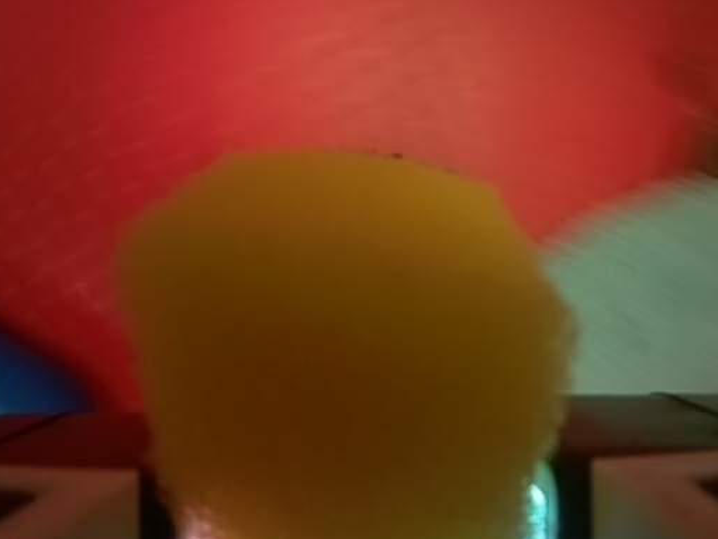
Q1. In terms of depth, which comes first from the camera: the point at (597,372) or the point at (356,87)? Reply in plain English.
A1. It looks like the point at (356,87) is nearer.

Q2. In terms of depth, which comes first from the camera: the point at (593,317) or the point at (462,7)? Reply in plain English.
A2. It looks like the point at (462,7) is nearer.

Q3. Depth of the point at (299,20) from the viewer? Roughly is fine. Reply in plain English.
A3. The depth is 14 centimetres.

Q4. Please tell me the depth of the point at (313,80) as seen from the camera. Roughly is fine. Reply in plain English.
A4. Maybe 14 centimetres.

Q5. What depth does the camera see the point at (683,120) at? Roughly is fine. Reply in plain English.
A5. 16 centimetres, roughly.

Q6. The point at (299,20) from the point at (462,7), distance? Roughly is fine. Reply in plain English.
A6. Around 5 centimetres.

